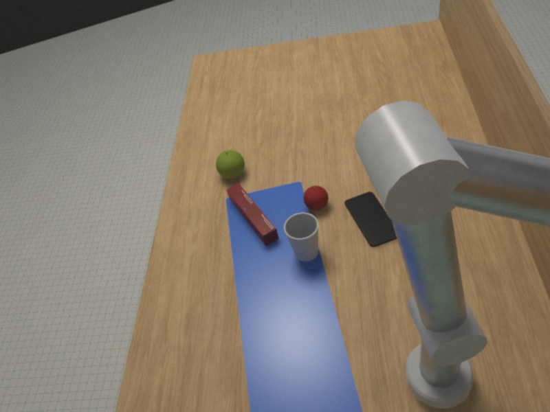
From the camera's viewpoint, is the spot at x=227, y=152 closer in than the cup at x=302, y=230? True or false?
False
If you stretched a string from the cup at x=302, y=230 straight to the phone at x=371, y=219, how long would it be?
0.17 meters
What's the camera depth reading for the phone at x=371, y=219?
Approximately 1.21 meters.
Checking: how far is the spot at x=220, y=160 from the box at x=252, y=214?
They're about 0.20 meters apart.
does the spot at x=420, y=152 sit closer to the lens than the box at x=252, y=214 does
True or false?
True
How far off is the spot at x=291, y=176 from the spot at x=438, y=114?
Around 0.45 meters, point to point.
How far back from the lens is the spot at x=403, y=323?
It's about 1.03 meters away.
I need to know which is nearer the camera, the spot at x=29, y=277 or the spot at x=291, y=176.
Looks like the spot at x=291, y=176.
